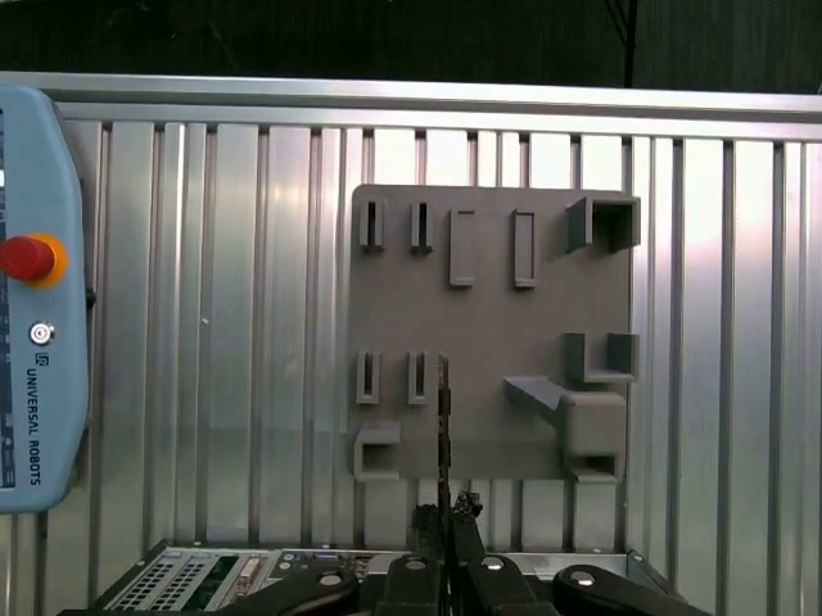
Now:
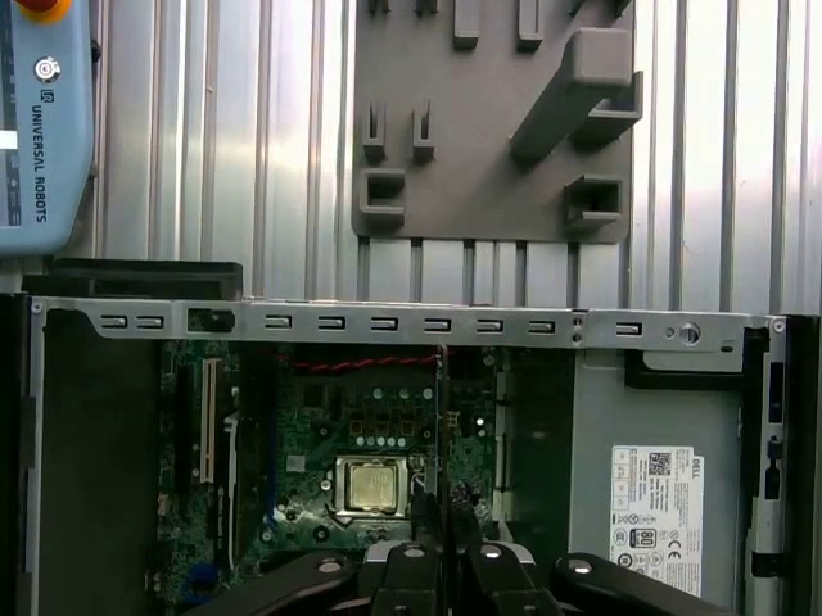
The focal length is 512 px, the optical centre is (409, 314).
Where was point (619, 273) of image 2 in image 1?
[616, 508]
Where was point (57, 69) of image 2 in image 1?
[52, 333]
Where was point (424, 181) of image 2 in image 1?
[420, 424]
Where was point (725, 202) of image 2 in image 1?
[722, 435]
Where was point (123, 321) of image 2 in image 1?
out of view
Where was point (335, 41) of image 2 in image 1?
[330, 277]
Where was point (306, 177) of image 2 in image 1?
[301, 415]
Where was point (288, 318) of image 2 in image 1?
out of view
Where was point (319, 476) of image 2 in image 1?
out of view
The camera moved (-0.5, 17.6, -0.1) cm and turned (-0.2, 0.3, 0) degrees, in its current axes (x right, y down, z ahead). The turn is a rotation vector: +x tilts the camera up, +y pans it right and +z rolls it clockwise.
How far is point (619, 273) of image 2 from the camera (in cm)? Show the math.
Same point in image 1: (616, 508)
Lens distortion: small
Corrected for the turn = (616, 508) rotated by (0.2, -0.3, 0) degrees = (613, 506)
Parallax in y = 506 − 273 = 233 px
Pixels from centre = 506 − 314 = 192 px
Depth = (focal length × move down − pixels from centre × move ahead) ÷ parallax = (512 × 17.6 − 192 × (-0.1)) ÷ 233 = (9011.2 − (-19.2)) ÷ 233 = 9030.4 ÷ 233 = 38.8 cm
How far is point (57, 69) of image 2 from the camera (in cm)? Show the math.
Same point in image 1: (52, 333)
Lens distortion: small
Corrected for the turn = (52, 333) rotated by (0.2, -0.3, 0) degrees = (48, 331)
Parallax in y = 331 − 69 = 262 px
Pixels from centre = 331 − 314 = 17 px
Depth = (focal length × move down − pixels from centre × move ahead) ÷ parallax = (512 × 17.6 − 17 × (-0.1)) ÷ 262 = (9011.2 − (-1.7)) ÷ 262 = 9012.9 ÷ 262 = 34.4 cm
